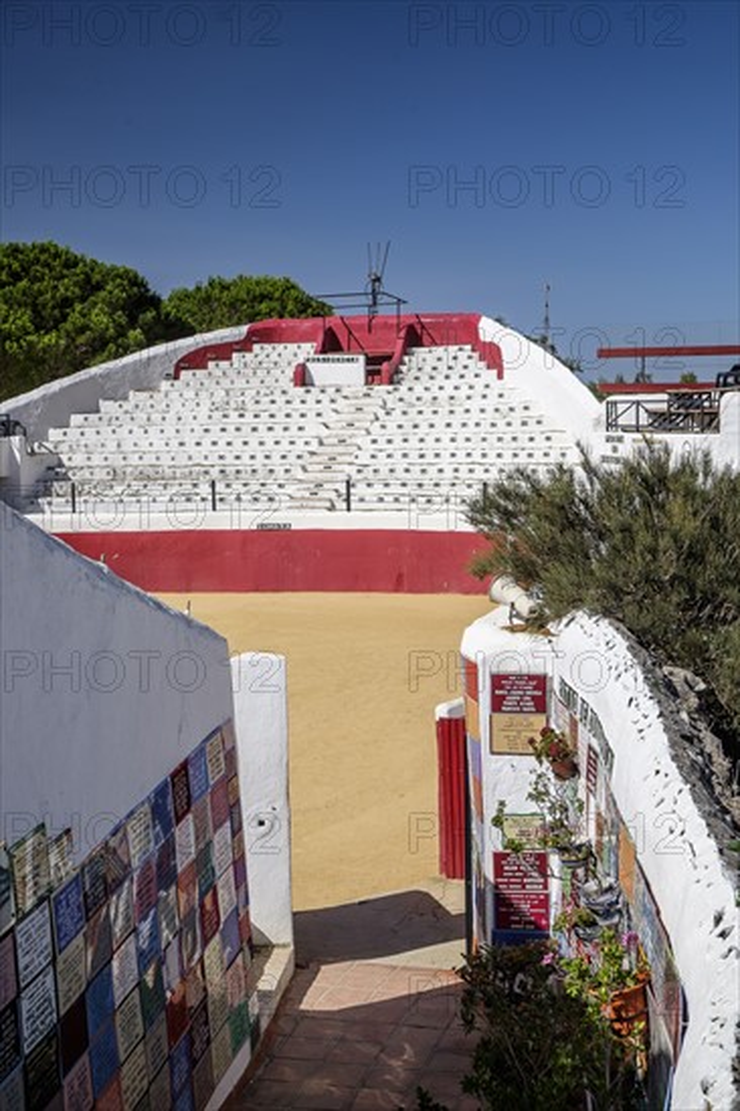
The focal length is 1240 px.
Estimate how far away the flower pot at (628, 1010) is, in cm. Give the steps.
Opposite edges: (627, 987), (627, 1037)
Real size: about 14.1 cm
Size in the image = 1037 - 987 = 50 px
Distance = focal length * real size / size in the image = 1240 * 14.1 / 50 = 349.7 cm
